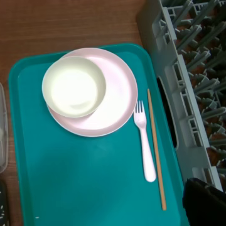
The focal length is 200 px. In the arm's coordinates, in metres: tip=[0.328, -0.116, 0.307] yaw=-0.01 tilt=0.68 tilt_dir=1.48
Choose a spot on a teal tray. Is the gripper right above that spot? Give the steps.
Teal tray: at (73, 182)
Going straight down, the gripper lands at: (76, 166)
Error right in the image ≈ -0.004 m
Error up in the image ≈ -0.030 m
Image right, in the arm's axes = (cos(yaw), sin(yaw)) = (cos(-0.01), sin(-0.01)) = (1.000, -0.010)
Image up, in the arm's axes = (-sin(yaw), cos(yaw)) = (0.010, 1.000)
Move = error right × image right + error up × image up = -0.004 × (1.000, -0.010) + (-0.030) × (0.010, 1.000) = (-0.004, -0.030) m
Goal = tip + move = (0.328, -0.116) + (-0.004, -0.030) = (0.324, -0.146) m
Length of the move = √((-0.004)² + (-0.030)²) = 0.030 m
Lined up (within 0.02 m)? 0.030 ≥ 0.02, so no
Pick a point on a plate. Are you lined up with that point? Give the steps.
Plate: at (115, 107)
Going straight down, the gripper lands at: (76, 166)
Error right in the image ≈ 0.078 m
Error up in the image ≈ 0.118 m
Image right, in the arm's axes = (cos(yaw), sin(yaw)) = (cos(-0.01), sin(-0.01)) = (1.000, -0.010)
Image up, in the arm's axes = (-sin(yaw), cos(yaw)) = (0.010, 1.000)
Move = error right × image right + error up × image up = 0.078 × (1.000, -0.010) + 0.118 × (0.010, 1.000) = (0.079, 0.117) m
Goal = tip + move = (0.328, -0.116) + (0.079, 0.117) = (0.407, 0.001) m
Length of the move = √(0.079² + 0.117²) = 0.141 m
Lined up (within 0.02 m)? 0.141 ≥ 0.02, so no
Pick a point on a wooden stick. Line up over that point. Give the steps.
Wooden stick: at (156, 150)
Going straight down, the gripper lands at: (76, 166)
Error right in the image ≈ 0.158 m
Error up in the image ≈ 0.031 m
Image right, in the arm's axes = (cos(yaw), sin(yaw)) = (cos(-0.01), sin(-0.01)) = (1.000, -0.010)
Image up, in the arm's axes = (-sin(yaw), cos(yaw)) = (0.010, 1.000)
Move = error right × image right + error up × image up = 0.158 × (1.000, -0.010) + 0.031 × (0.010, 1.000) = (0.158, 0.029) m
Goal = tip + move = (0.328, -0.116) + (0.158, 0.029) = (0.486, -0.087) m
Length of the move = √(0.158² + 0.029²) = 0.161 m
Lined up before moving (within 0.02 m)? 0.161 ≥ 0.02, so no
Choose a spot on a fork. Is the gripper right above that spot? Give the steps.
Fork: at (144, 141)
Going straight down, the gripper lands at: (76, 166)
Error right in the image ≈ 0.134 m
Error up in the image ≈ 0.048 m
Image right, in the arm's axes = (cos(yaw), sin(yaw)) = (cos(-0.01), sin(-0.01)) = (1.000, -0.010)
Image up, in the arm's axes = (-sin(yaw), cos(yaw)) = (0.010, 1.000)
Move = error right × image right + error up × image up = 0.134 × (1.000, -0.010) + 0.048 × (0.010, 1.000) = (0.134, 0.047) m
Goal = tip + move = (0.328, -0.116) + (0.134, 0.047) = (0.462, -0.069) m
Length of the move = √(0.134² + 0.047²) = 0.142 m
Lined up (within 0.02 m)? 0.142 ≥ 0.02, so no
